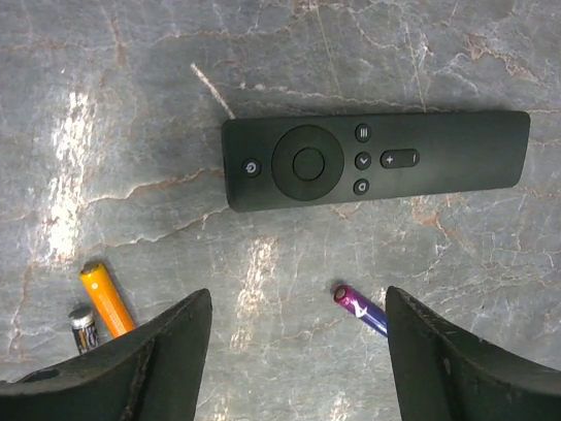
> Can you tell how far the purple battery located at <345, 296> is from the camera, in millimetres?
Close to 208 mm.
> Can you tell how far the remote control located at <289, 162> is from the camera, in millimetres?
Close to 169 mm.
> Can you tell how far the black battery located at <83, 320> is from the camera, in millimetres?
Close to 172 mm.
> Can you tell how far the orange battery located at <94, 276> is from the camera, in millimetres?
Close to 166 mm.
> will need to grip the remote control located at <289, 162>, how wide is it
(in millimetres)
37 mm, roughly.
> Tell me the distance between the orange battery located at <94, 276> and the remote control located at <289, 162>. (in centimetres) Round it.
9 cm
